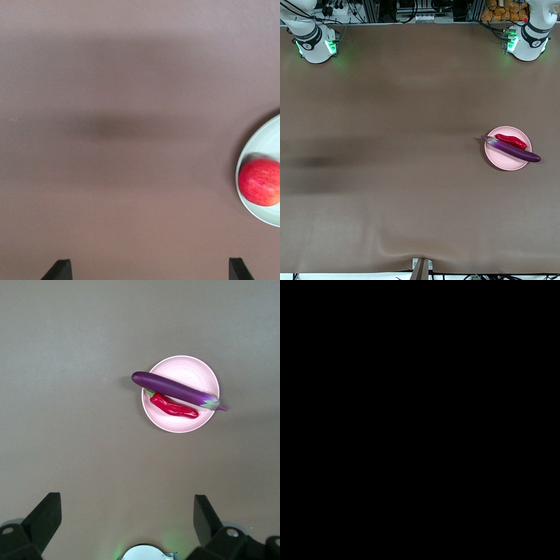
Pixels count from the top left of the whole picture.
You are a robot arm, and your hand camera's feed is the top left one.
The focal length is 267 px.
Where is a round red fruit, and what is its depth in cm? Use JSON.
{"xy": [264, 181], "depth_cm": 39.2}
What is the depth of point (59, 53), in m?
0.395
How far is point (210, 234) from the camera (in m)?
0.530
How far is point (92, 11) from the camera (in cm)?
36.7
